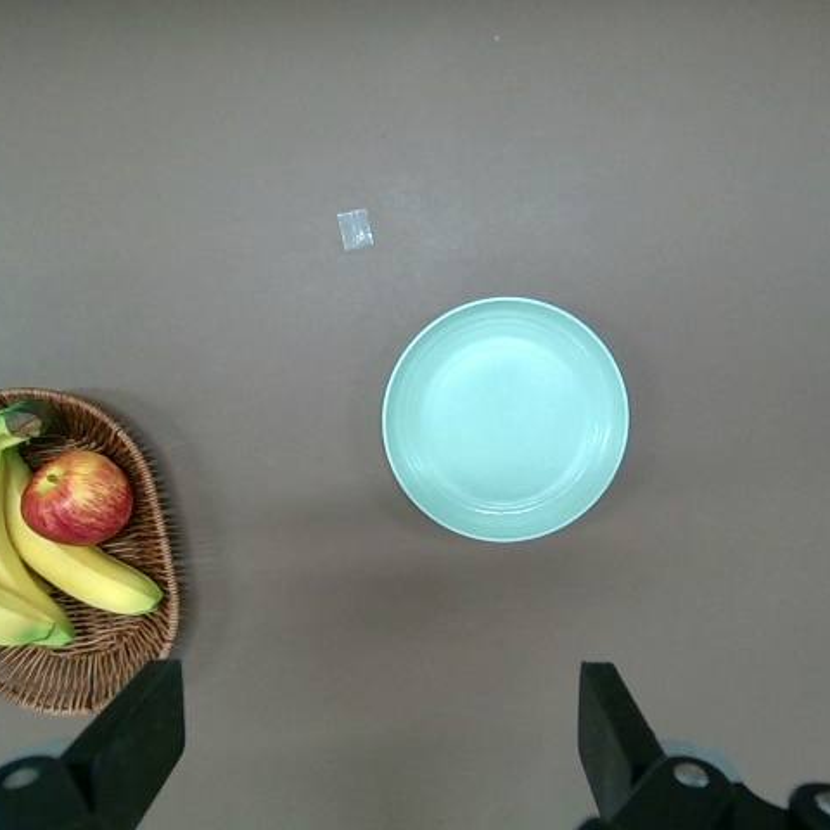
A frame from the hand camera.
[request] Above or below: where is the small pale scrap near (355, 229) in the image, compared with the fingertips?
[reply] above
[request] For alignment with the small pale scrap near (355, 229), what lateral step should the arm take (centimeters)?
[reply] 4.8 centimeters left
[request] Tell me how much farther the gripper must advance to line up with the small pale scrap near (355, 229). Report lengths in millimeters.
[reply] approx. 399 millimeters
